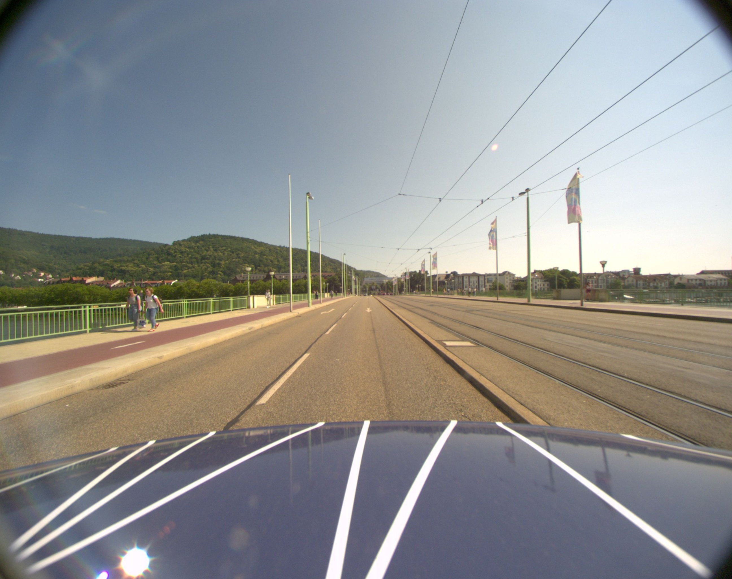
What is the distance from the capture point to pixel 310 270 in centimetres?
2439

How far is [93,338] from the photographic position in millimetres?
9031

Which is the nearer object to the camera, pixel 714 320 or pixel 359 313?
pixel 714 320

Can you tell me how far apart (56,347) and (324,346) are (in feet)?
26.0

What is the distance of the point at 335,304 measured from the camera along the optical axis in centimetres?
3149

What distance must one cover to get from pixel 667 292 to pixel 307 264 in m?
26.8

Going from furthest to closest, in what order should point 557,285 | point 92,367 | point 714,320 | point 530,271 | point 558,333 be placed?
1. point 557,285
2. point 530,271
3. point 714,320
4. point 558,333
5. point 92,367

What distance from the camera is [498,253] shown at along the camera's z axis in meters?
30.3

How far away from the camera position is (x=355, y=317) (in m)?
16.1

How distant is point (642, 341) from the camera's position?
7167mm

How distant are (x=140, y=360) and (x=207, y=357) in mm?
1385

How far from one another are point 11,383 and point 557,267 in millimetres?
34725

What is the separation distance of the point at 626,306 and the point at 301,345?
2267cm

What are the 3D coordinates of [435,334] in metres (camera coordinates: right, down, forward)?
(2.35, 1.45, 8.96)

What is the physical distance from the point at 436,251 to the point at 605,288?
3641cm

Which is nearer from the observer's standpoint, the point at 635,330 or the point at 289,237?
the point at 635,330

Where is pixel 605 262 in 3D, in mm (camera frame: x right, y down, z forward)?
(19886, -2525, 21490)

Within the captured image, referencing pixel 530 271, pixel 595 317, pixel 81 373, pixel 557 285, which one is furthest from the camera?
pixel 557 285

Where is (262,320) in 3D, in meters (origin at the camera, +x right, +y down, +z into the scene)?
(-5.76, 1.55, 14.08)

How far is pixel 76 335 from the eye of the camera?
896 centimetres

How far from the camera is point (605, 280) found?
71.0ft

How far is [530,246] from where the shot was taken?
24257mm

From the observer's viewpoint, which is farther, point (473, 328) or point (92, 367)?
point (473, 328)
